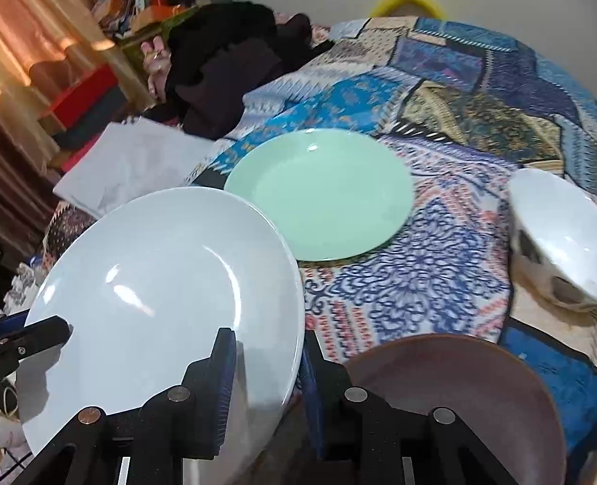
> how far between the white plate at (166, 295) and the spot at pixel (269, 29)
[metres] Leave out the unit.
0.684
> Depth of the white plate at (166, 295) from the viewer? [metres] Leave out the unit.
0.142
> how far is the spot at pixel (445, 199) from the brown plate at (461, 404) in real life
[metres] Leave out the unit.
0.172
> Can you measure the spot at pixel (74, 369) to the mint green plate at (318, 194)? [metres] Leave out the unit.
0.245
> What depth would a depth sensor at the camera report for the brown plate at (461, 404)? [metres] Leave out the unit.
0.134
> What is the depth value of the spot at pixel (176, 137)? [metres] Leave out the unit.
0.552
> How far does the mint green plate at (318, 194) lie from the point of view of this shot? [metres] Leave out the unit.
0.280
